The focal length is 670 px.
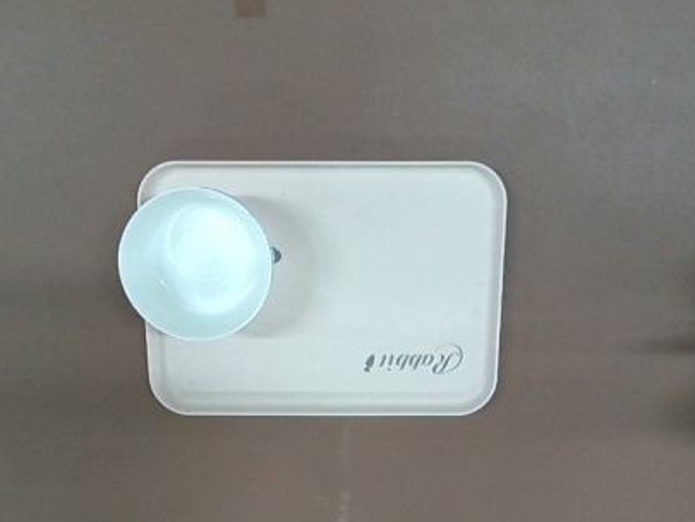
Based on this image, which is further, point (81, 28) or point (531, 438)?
point (531, 438)

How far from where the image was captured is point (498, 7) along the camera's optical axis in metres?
0.549

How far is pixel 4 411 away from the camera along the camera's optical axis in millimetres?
588

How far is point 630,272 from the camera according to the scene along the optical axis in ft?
1.899

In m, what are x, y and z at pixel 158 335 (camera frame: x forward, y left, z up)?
(0.578, 0.166, -0.066)

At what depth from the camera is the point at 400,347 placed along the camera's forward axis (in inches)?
22.94

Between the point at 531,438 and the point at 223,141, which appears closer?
the point at 223,141

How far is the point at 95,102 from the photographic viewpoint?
0.554m

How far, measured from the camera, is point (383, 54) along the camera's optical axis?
0.552 metres

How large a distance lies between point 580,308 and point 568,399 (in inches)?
3.30

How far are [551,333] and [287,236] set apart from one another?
0.247 m

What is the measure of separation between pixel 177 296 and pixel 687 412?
46.6 centimetres

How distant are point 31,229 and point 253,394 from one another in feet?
0.777

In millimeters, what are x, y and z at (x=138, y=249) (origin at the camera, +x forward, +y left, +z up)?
(520, 164, 8)

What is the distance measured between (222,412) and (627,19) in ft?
1.545

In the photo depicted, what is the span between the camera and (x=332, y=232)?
0.569 metres

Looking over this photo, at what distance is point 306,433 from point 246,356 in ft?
0.296

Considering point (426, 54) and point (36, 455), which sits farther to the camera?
point (36, 455)

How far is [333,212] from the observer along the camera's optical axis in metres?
0.567

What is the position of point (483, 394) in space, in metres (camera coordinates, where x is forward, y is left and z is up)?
(0.588, -0.121, -0.119)

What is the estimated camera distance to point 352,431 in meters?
0.594
